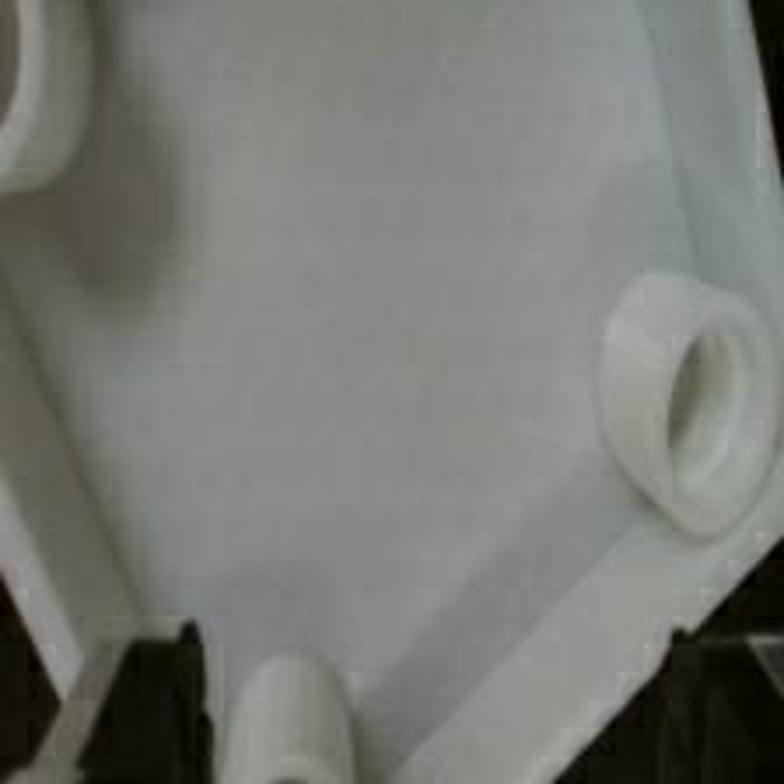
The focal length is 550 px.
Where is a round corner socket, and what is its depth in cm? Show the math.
Position in the image: (281, 719)
Edges: (232, 719), (348, 719)
Apparent size = 348 - 232 = 116 px
Real size: about 2.9 cm
Distance = focal length * real size / apparent size = 550 * 2.9 / 116 = 13.8 cm
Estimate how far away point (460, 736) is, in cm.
15.1
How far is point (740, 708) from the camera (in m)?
0.07
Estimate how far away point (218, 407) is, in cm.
13.6
